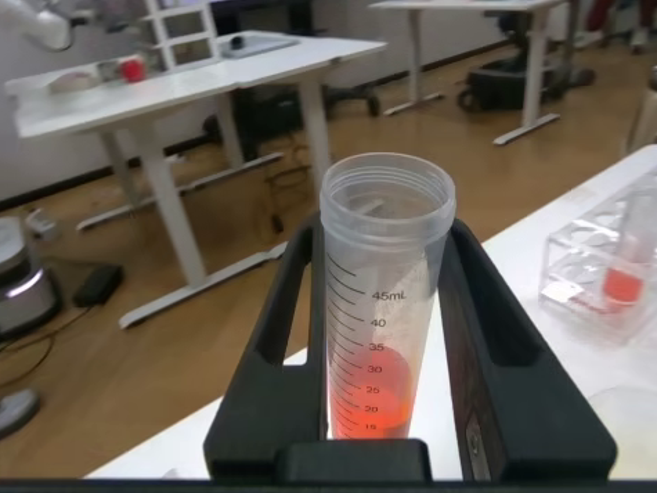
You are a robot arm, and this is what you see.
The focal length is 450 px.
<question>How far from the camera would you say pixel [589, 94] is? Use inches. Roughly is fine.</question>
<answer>About 119 in.</answer>
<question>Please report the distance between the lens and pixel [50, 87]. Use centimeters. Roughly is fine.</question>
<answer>About 162 cm.</answer>
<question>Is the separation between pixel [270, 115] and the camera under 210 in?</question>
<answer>Yes.</answer>
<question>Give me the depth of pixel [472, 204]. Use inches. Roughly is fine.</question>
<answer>About 78 in.</answer>
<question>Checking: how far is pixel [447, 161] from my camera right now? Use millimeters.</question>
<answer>About 2397 mm.</answer>
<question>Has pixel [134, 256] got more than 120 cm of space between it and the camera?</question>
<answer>Yes.</answer>
